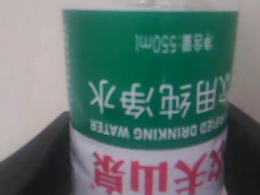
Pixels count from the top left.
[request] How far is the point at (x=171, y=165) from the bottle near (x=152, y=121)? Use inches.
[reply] 0.6
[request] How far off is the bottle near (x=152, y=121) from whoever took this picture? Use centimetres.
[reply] 8.3
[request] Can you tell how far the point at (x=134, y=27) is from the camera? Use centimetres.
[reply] 7.5
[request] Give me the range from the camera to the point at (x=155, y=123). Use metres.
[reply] 0.083
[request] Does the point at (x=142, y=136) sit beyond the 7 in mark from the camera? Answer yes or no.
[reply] no
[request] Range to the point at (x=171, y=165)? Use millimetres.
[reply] 87
